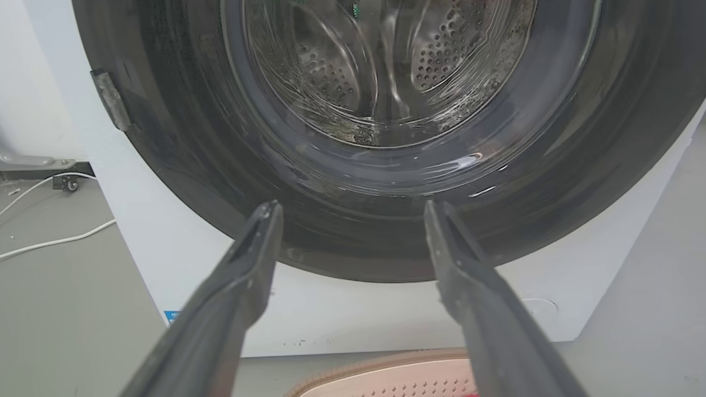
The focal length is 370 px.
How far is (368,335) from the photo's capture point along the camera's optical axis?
53.1 centimetres

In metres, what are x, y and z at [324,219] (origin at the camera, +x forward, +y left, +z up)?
(0.378, 0.030, -0.021)

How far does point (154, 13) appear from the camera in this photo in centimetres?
26.5

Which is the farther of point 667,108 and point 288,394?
point 288,394

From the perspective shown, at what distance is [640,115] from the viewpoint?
30.1cm

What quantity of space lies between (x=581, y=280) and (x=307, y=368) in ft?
1.35

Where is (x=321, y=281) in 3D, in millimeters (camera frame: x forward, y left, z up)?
(460, 40, -103)

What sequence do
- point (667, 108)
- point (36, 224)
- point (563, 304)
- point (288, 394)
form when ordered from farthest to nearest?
point (36, 224) → point (563, 304) → point (288, 394) → point (667, 108)

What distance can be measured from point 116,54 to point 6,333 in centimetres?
67.8

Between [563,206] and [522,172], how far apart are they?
2.03 inches

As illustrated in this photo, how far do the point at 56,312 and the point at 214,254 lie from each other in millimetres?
492

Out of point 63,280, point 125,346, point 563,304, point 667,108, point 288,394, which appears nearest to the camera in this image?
point 667,108

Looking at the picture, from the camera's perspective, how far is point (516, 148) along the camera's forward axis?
0.36 metres

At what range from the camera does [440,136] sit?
40.5cm

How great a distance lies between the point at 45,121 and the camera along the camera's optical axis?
3.104 ft

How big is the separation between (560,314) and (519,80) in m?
0.36

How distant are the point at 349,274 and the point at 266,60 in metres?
0.23

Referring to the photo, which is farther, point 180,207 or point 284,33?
point 180,207

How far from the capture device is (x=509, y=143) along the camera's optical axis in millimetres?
364

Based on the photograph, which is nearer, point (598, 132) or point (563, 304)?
point (598, 132)

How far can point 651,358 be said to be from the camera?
572 mm

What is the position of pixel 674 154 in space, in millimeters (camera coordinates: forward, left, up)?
(367, -337, 47)

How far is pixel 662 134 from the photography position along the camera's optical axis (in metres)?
0.30
